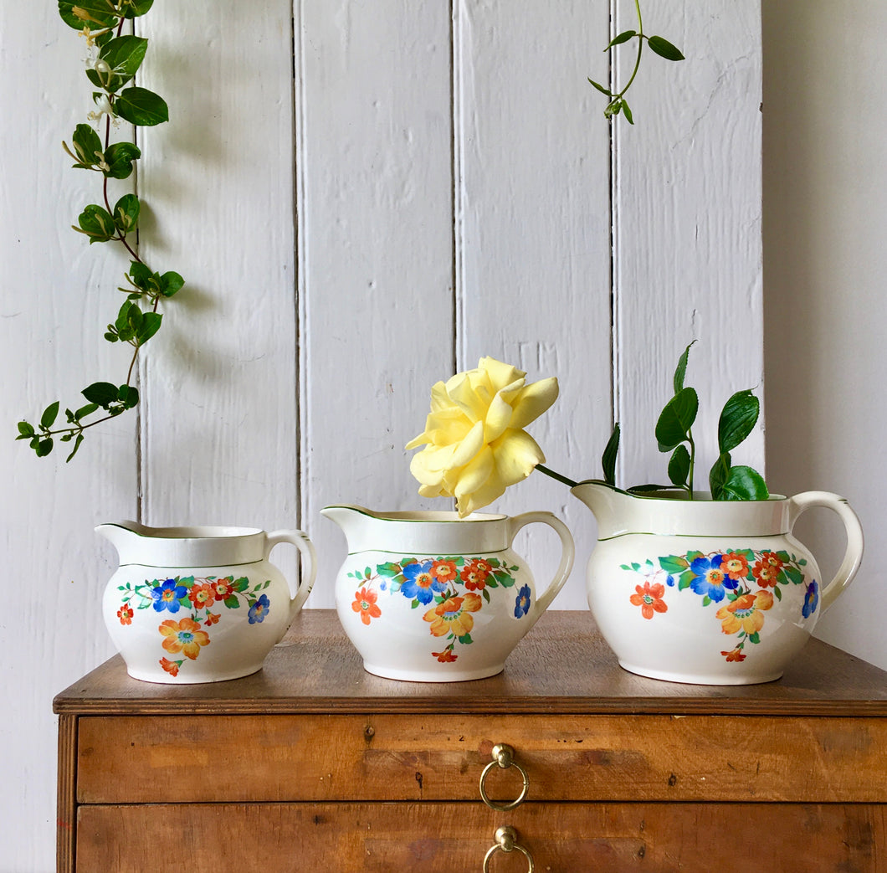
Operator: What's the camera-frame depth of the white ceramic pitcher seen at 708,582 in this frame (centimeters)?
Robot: 77.4 cm
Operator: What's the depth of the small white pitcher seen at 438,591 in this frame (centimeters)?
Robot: 78.4 cm
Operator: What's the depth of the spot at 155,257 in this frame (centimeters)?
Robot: 102.1 cm
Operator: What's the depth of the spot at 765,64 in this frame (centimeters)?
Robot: 105.5 cm
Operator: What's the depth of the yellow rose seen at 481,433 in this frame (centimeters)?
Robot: 77.4 cm
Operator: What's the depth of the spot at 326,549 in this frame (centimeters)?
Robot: 101.3 cm
